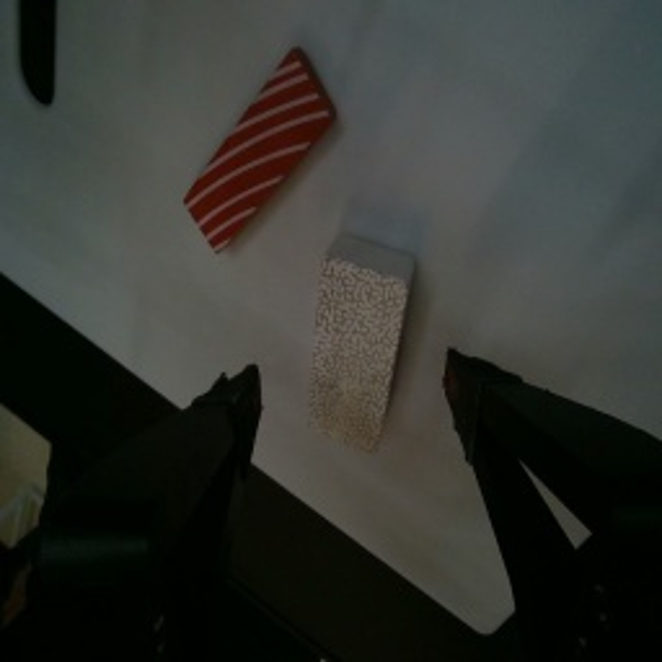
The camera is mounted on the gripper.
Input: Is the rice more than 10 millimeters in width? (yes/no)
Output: yes
